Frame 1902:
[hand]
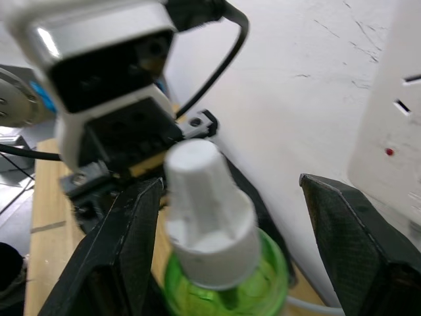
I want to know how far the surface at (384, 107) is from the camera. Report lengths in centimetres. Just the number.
12.5

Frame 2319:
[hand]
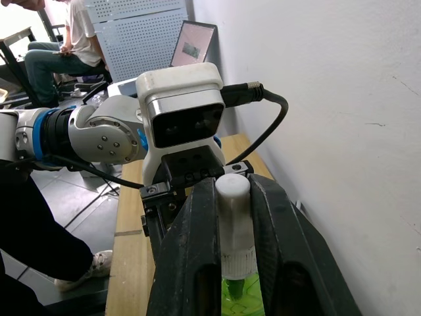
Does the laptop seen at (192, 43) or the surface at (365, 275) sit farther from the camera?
laptop seen at (192, 43)

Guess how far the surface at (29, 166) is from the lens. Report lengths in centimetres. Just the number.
25.0

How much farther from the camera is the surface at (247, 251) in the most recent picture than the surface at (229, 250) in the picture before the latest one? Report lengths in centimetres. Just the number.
3.5

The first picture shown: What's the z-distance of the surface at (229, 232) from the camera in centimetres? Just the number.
7.3

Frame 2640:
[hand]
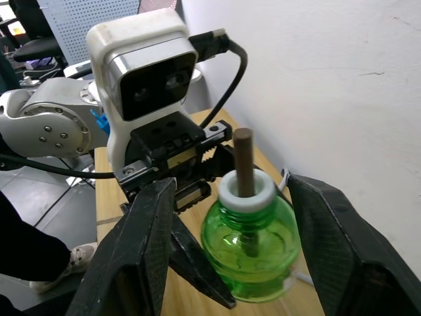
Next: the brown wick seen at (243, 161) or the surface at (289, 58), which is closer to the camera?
brown wick seen at (243, 161)

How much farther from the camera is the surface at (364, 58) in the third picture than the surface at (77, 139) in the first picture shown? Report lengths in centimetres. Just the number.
11.9

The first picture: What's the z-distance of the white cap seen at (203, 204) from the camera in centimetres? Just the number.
7.1

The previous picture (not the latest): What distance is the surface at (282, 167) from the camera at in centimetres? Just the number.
51.4

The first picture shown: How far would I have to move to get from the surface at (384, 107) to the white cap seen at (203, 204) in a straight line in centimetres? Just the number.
10.9

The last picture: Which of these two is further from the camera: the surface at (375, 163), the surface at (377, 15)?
surface at (375, 163)

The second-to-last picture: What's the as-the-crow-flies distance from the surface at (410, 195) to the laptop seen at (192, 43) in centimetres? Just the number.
89.8

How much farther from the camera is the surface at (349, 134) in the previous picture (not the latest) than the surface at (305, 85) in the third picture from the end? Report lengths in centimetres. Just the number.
5.5

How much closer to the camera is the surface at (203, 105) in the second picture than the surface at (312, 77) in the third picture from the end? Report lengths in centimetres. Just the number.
9.2

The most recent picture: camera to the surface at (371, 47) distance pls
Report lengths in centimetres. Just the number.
23.0

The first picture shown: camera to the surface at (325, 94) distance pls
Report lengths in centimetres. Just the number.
21.8

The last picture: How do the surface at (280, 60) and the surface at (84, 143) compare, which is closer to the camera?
surface at (84, 143)

